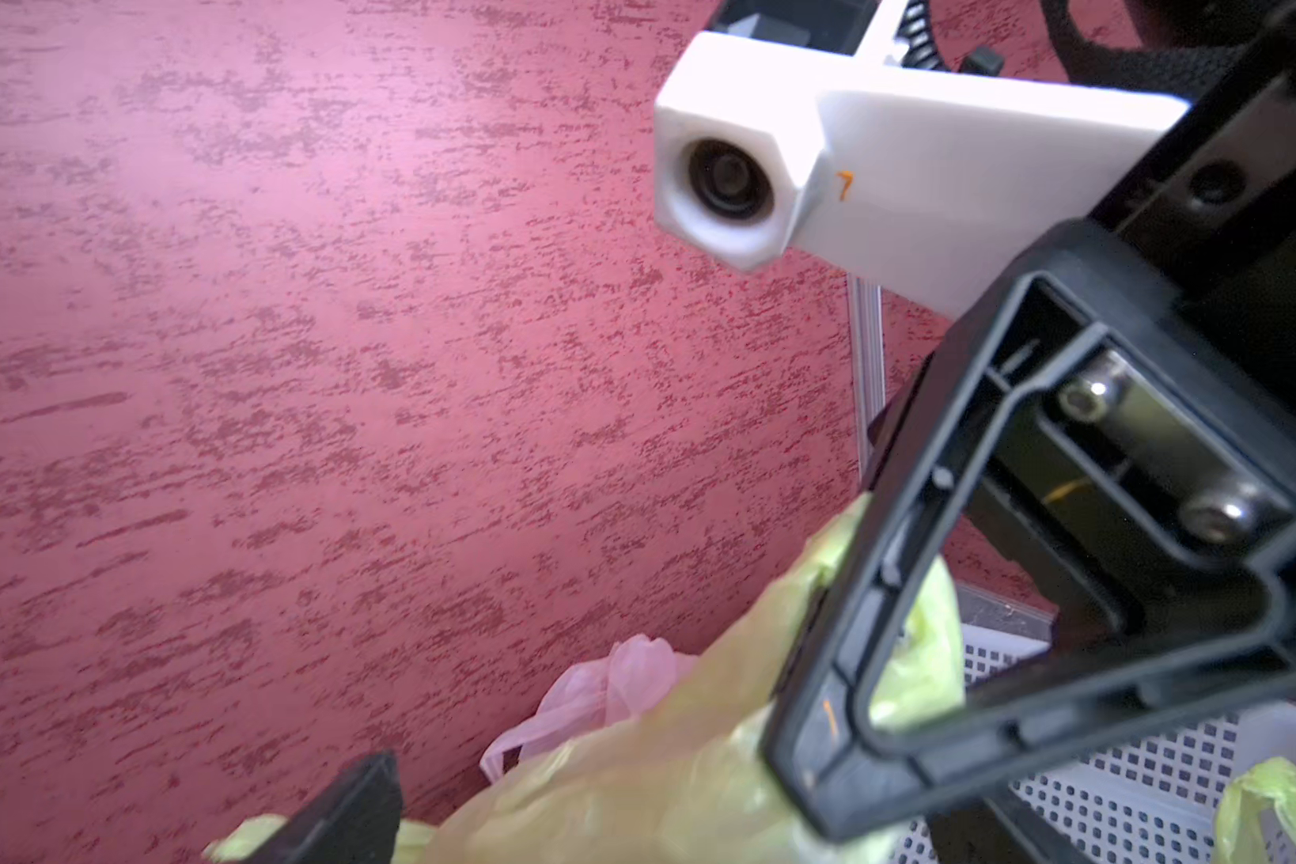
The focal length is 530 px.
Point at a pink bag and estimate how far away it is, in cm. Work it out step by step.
Location: (600, 694)
Opposite edges: (483, 754), (677, 653)
Span in the image = sqrt((677 - 483)^2 + (754 - 653)^2) = 219 px
Physical span ≈ 18.2 cm
Depth = focal length * physical span / span in the image = 530 * 18.2 / 219 = 44.0 cm
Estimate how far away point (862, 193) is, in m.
0.103
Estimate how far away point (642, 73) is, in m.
0.545
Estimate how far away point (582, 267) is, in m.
0.545
